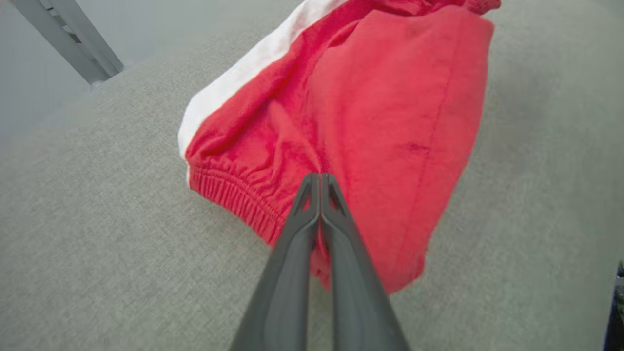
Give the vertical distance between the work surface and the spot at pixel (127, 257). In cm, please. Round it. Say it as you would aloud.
zero centimetres
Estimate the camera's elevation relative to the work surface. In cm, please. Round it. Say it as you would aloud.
fourteen centimetres
